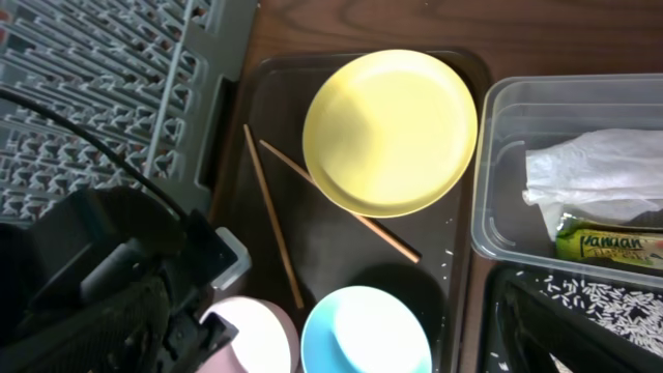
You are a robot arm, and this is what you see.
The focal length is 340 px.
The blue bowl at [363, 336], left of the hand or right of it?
right

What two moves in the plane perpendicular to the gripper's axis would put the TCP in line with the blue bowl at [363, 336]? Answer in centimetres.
right 3.4, down 21.0

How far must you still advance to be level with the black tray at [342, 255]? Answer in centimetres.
23.1

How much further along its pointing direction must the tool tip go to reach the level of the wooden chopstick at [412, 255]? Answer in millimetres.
208

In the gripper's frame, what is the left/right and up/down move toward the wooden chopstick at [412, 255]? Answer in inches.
right 3.3, down 5.3

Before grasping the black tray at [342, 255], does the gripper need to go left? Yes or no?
no

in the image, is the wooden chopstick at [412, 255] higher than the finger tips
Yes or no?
yes

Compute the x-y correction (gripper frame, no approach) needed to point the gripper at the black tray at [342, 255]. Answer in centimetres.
right 1.3, down 15.1

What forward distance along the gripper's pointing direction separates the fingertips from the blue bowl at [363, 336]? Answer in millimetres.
175

